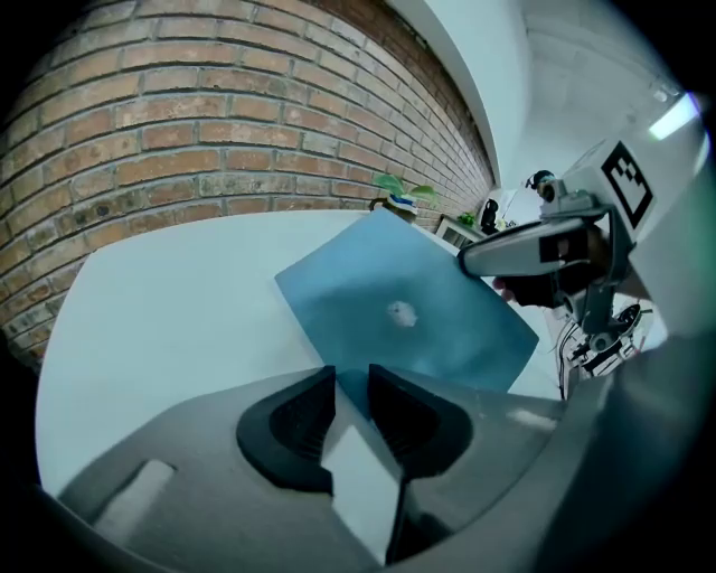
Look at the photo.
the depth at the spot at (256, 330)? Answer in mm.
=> Approx. 125 mm
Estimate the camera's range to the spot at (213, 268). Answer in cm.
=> Approx. 16.0 cm
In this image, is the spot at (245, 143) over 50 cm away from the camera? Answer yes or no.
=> No
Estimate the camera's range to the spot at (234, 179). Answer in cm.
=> Approx. 31.1 cm
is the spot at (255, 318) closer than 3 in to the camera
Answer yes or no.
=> No
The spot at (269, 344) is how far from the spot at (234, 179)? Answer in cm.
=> Approx. 40.5 cm
